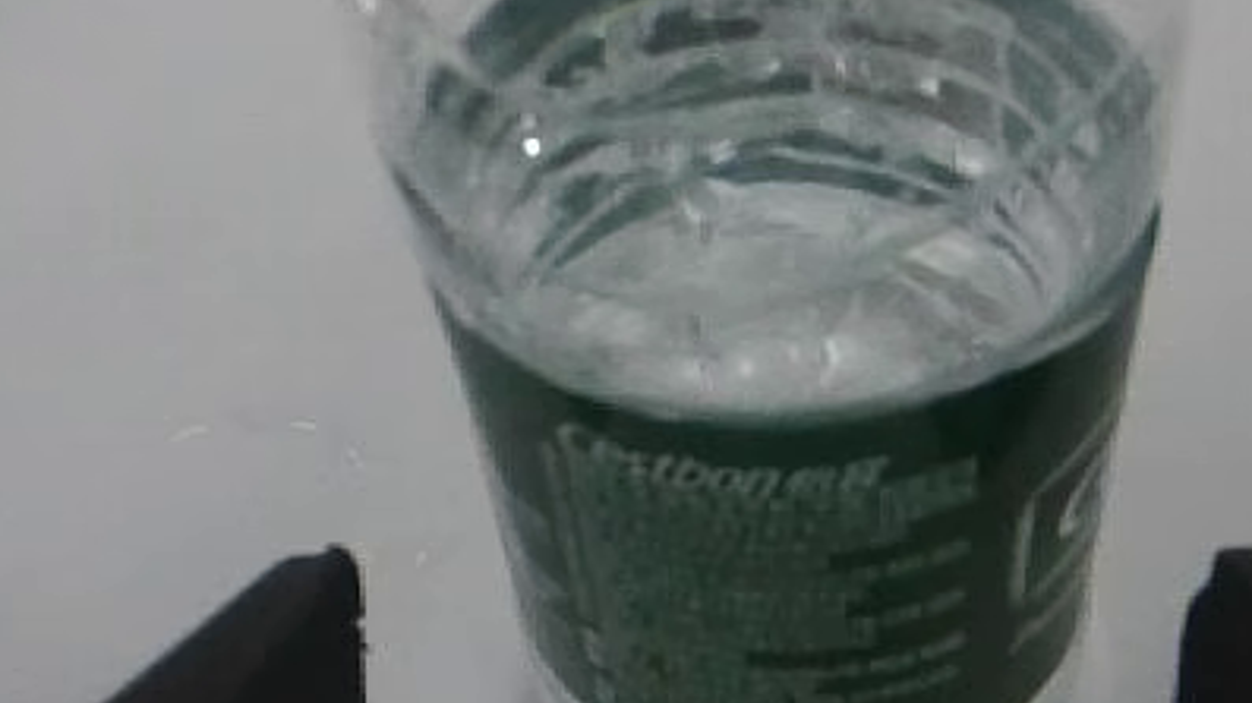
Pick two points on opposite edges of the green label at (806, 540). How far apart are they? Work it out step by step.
True size ≈ 5.0 cm
Endpoints: (511, 563), (1096, 518)
Size in pixels = √((1096 − 511)² + (563 − 518)²) = 587 px
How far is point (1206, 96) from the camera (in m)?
0.245
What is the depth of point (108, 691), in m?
0.181
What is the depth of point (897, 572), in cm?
11.5
